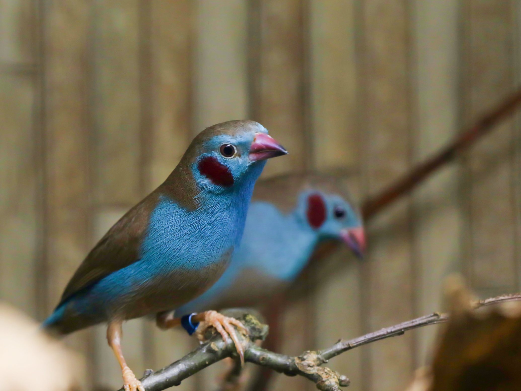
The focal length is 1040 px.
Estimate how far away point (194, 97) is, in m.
0.38
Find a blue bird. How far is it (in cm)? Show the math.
Position in the image: (282, 239)
Edge pixels: (186, 319), (342, 186)
Size in the image = sqrt((342 - 186)^2 + (319 - 186)^2) = 205 px
Physical size: about 6.3 cm
Distance from the camera = focal length * physical size / size in the image = 1040 * 6.3 / 205 = 32.0 cm
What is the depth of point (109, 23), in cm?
38.2
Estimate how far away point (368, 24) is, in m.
0.39
